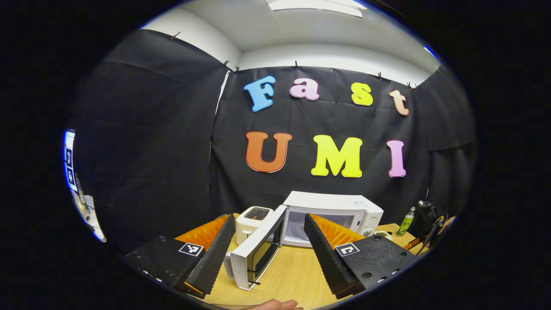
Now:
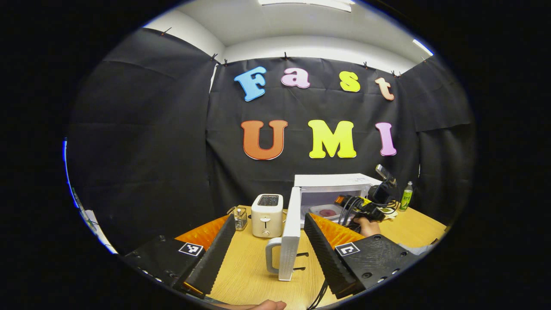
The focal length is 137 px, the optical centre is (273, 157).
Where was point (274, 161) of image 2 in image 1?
[274, 174]
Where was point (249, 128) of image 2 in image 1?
[254, 139]
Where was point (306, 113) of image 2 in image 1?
[312, 127]
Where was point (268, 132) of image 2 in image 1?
[272, 145]
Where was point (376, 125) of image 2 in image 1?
[387, 143]
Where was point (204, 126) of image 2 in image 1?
[210, 133]
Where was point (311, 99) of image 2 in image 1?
[319, 112]
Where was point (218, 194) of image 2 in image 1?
[218, 200]
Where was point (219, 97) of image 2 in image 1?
[227, 105]
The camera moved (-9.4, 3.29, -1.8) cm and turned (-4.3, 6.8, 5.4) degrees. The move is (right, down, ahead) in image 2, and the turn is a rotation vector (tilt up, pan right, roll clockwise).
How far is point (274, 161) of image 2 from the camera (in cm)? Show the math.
Same point in image 1: (274, 174)
Lens distortion: small
Corrected for the turn = (274, 174) rotated by (4.3, -6.8, -5.4) degrees = (259, 164)
Shift in x = 259 - 274 = -15 px
Pixels from centre = 259 - 273 = -14 px
Depth = (focal length * move right - pixels from centre * move ahead) / shift = (137 * (-9.4) - (-14) * (-1.8)) / (-15) = (-1287.8 - 25.2) / (-15) = -1313 / (-15) = 87.5 cm
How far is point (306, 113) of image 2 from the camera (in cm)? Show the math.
Same point in image 1: (312, 127)
Lens distortion: too large to triangulate
Estimated depth: about 88.3 cm
